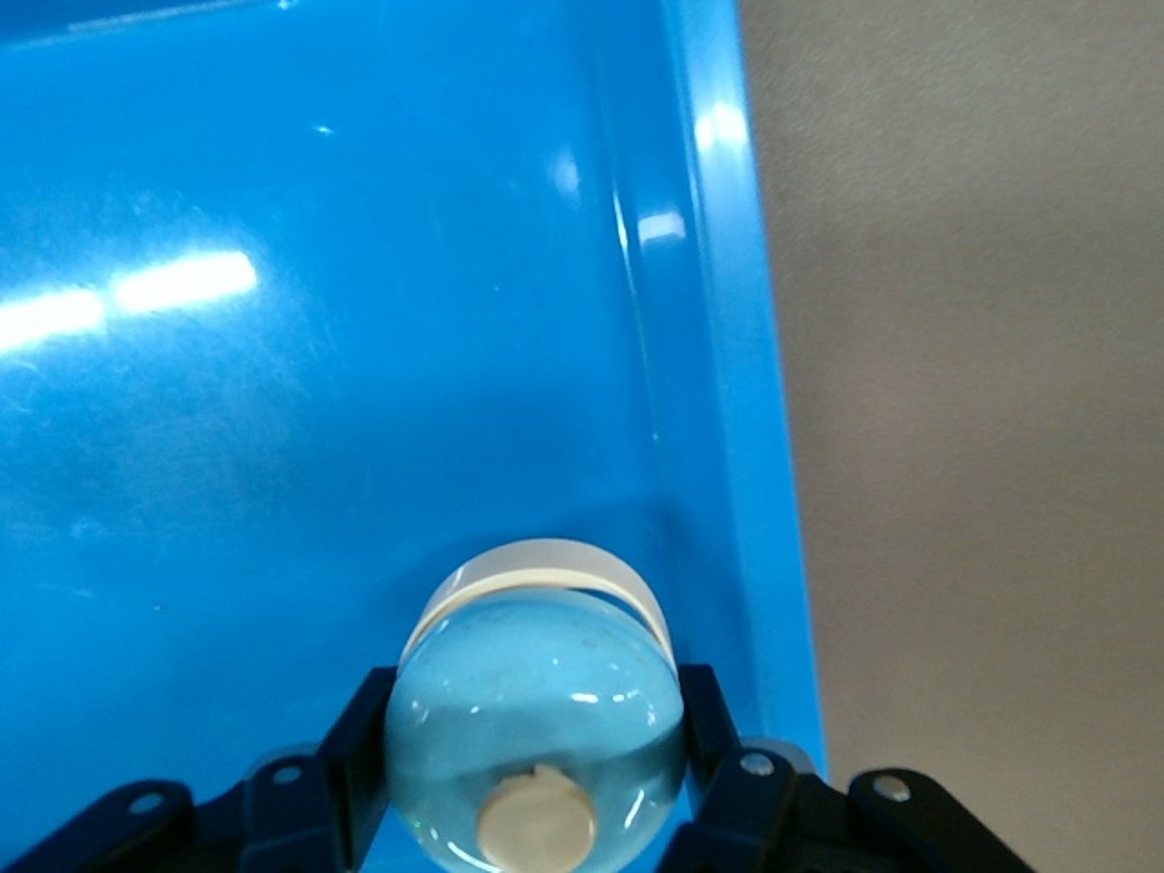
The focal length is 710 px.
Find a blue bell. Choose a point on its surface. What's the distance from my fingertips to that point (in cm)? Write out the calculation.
Where the fingertips would meet: pixel (539, 695), depth ≈ 16.4 cm
Blue bell: pixel (537, 719), depth ≈ 11.7 cm
Forward = object depth - fingertip depth = 11.7 - 16.4 = -4.7 cm
Right of the fingertips ≈ 0.3 cm
Down from the fingertips ≈ -1.3 cm
Total distance = sqrt(forward^2 + right^2 + down^2) = sqrt((-4.7)^2 + 0.3^2 + (-1.3)^2) = 4.9 cm
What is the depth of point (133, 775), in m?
0.19
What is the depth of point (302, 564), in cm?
17.7
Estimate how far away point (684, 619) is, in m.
0.18
